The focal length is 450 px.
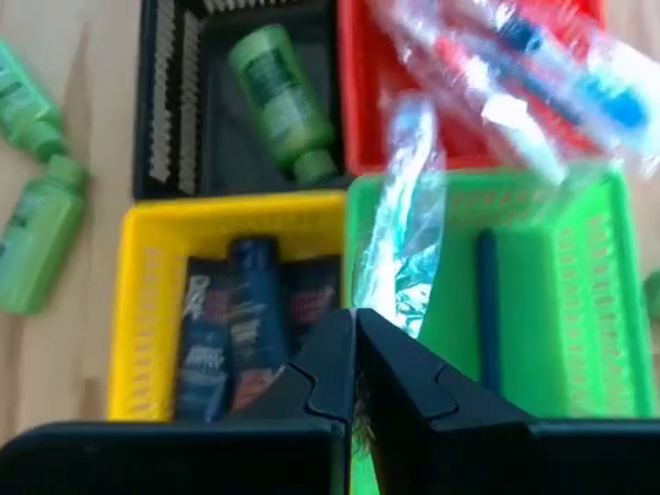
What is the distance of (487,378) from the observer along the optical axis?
0.22 m

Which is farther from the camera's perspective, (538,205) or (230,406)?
(230,406)

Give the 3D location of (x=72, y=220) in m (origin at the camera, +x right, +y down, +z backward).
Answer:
(-0.160, -0.017, -0.271)

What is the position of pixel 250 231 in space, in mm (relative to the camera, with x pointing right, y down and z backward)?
(-41, -8, -229)

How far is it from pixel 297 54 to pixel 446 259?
155mm

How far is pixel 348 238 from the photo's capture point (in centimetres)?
19.3

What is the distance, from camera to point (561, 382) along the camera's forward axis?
0.22 metres

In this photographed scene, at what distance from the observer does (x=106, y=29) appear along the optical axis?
0.31 m

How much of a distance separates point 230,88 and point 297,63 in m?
0.05

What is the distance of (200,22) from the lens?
28.2cm

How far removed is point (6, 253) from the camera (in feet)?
0.84

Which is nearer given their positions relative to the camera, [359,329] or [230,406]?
[359,329]

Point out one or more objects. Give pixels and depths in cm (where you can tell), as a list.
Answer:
- wrapped toothbrush [403, 234]
- green basket [583, 345]: 21.1 cm

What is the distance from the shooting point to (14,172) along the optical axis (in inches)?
11.69

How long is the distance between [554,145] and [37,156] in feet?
0.97

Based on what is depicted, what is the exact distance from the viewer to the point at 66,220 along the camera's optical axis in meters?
0.27

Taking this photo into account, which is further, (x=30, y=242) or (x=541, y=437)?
(x=30, y=242)

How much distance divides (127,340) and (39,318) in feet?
0.37
